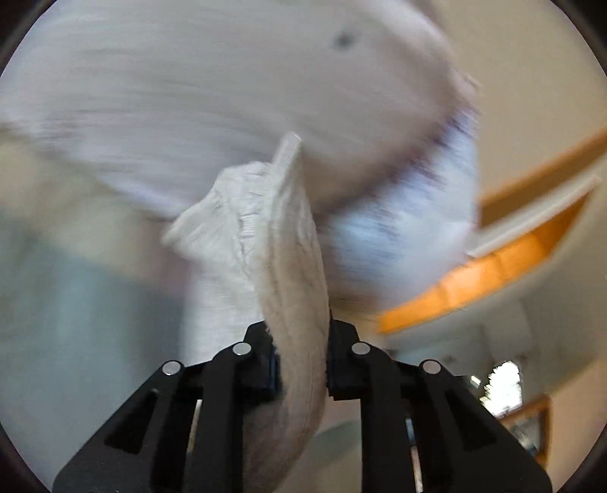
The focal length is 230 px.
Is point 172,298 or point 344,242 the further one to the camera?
point 344,242

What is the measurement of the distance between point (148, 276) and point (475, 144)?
0.449 meters

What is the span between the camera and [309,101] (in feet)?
0.368

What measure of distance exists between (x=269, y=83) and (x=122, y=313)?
0.577ft

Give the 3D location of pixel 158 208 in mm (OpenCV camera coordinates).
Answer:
(-118, -33, 159)

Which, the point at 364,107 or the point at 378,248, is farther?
the point at 378,248

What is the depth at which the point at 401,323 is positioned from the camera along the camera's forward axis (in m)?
1.633

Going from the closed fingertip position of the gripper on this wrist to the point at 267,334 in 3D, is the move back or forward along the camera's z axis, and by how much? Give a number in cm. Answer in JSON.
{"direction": "back", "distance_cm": 4.5}

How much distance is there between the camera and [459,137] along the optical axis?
9.50 inches

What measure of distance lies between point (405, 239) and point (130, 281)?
0.326 metres

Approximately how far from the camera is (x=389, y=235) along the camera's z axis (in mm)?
302

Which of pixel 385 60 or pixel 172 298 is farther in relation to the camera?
pixel 172 298

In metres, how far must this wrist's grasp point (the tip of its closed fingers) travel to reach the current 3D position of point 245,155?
0.100

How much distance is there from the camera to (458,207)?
1.016 feet

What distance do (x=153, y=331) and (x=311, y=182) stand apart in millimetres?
172

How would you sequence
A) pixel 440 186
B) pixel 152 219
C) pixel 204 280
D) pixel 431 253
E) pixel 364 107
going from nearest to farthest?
pixel 364 107 < pixel 152 219 < pixel 204 280 < pixel 440 186 < pixel 431 253

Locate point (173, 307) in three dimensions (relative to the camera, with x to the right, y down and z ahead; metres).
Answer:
(-0.111, 0.050, 0.170)

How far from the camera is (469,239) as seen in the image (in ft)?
1.251

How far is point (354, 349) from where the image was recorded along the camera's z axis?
7.6cm

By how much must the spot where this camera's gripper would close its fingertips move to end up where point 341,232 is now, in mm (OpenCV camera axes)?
(48, -55, 173)

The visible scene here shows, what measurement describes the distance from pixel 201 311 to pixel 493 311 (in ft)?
12.704

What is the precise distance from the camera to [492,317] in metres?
2.620

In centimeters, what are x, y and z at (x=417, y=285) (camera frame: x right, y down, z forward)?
(21.0, 7.0, 39.4)

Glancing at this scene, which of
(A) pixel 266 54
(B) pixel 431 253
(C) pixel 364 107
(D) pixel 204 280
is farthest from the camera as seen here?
(B) pixel 431 253

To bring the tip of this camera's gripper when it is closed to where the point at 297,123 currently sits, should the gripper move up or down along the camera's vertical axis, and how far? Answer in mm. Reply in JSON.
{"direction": "up", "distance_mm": 108}

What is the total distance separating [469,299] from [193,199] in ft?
5.843

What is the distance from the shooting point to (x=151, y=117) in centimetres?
9.1
